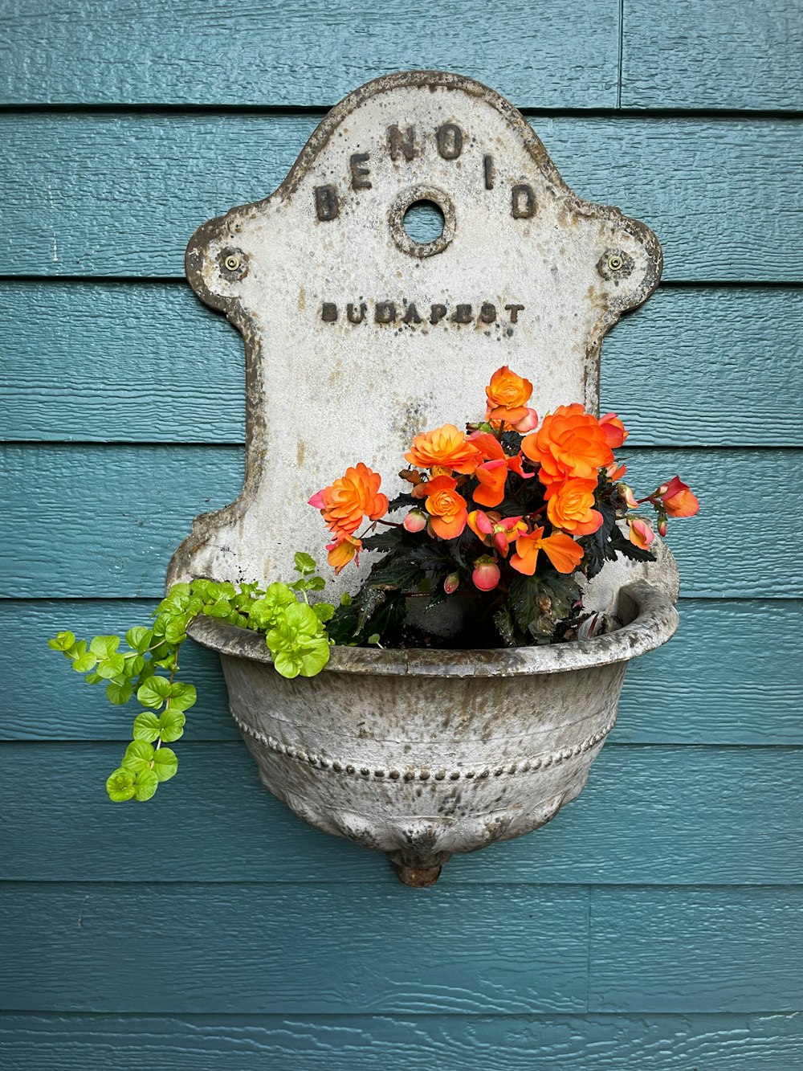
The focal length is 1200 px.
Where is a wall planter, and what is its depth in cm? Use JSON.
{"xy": [387, 386], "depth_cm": 111.4}
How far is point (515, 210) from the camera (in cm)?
109.8
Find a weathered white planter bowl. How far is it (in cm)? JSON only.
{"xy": [439, 729], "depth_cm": 91.4}
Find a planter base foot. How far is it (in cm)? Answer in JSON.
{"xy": [417, 868], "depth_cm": 105.0}
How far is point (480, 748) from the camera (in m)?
0.927
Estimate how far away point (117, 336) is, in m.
1.124
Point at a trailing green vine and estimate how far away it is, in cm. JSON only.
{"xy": [162, 650], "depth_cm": 97.7}
